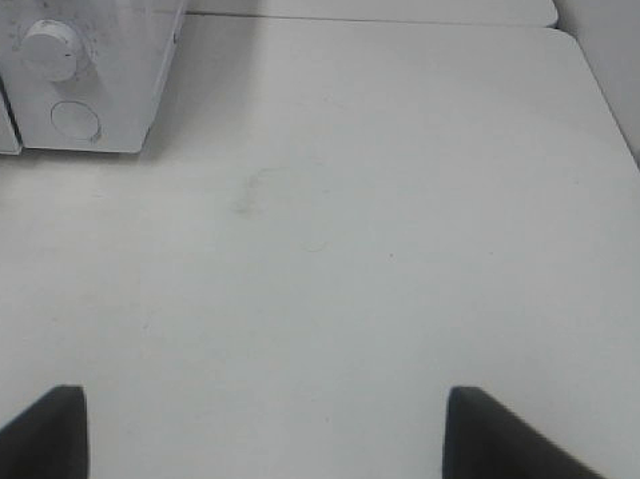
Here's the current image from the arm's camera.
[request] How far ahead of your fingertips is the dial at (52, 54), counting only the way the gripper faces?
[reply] about 36.3cm
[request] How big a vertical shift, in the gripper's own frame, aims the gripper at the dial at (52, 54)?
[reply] 4.0cm up
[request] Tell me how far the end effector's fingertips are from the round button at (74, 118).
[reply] about 42.9cm
